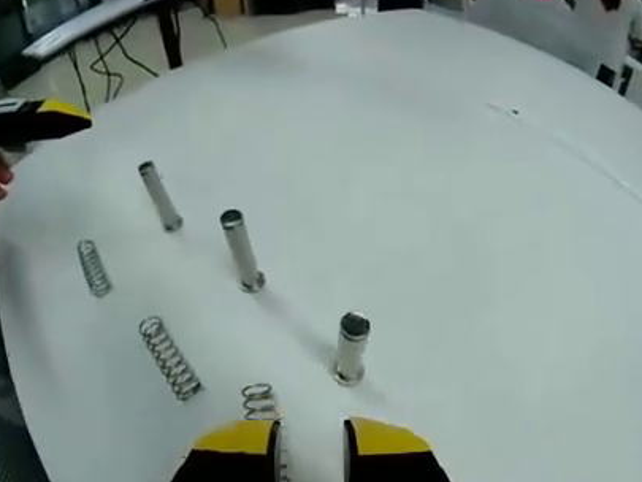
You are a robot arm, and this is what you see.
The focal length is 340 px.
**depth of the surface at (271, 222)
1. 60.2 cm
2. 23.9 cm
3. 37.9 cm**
2.

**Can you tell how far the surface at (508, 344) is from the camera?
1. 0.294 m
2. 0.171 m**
2.

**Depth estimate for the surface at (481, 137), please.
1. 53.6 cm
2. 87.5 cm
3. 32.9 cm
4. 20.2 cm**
3.

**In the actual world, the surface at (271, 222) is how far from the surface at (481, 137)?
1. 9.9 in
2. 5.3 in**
1.

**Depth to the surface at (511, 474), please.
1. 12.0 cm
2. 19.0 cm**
1.

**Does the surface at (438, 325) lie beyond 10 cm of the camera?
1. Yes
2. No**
1.

